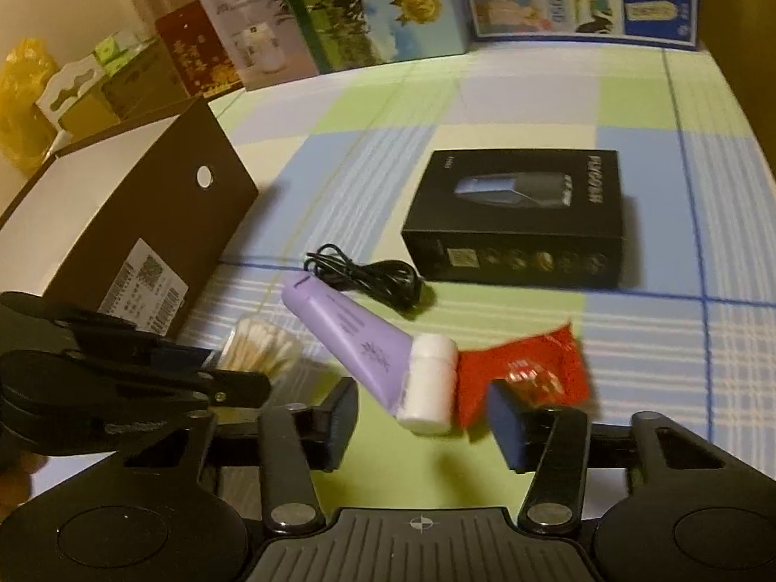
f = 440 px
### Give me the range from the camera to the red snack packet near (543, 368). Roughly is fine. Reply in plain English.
It's 196 millimetres away.

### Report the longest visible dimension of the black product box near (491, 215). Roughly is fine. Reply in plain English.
Looks like 124 millimetres.

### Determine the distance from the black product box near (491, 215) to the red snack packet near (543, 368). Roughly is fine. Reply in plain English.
Somewhere around 92 millimetres.

